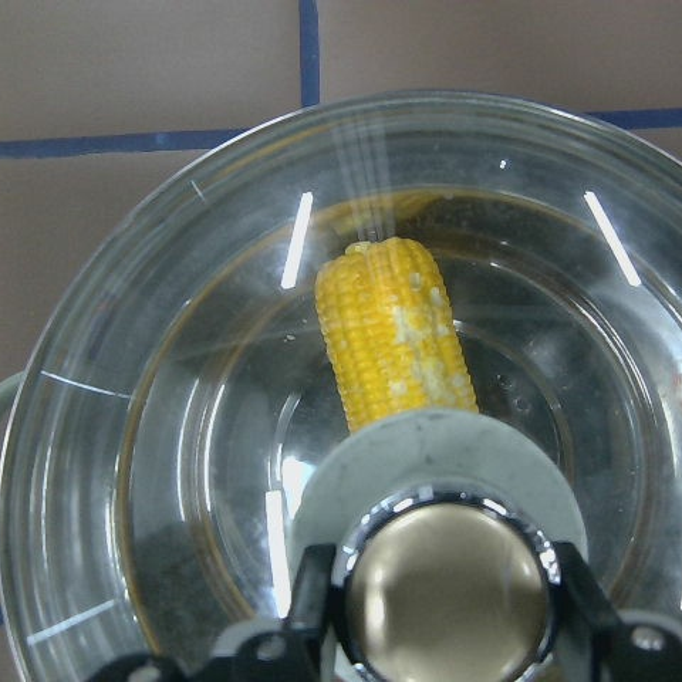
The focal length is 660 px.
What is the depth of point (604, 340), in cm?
26.0
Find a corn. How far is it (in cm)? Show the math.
Position in the image: (394, 351)
Edge pixels: (327, 351), (451, 316)
Size in the image = √((451 - 327)² + (351 - 316)²) = 129 px
Actual size ≈ 4.9 cm
Depth = focal length · actual size / size in the image = 660 · 4.9 / 129 = 25.1 cm
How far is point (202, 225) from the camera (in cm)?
20.8
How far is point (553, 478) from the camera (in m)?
0.166
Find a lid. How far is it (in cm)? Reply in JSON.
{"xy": [637, 333], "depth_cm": 24.1}
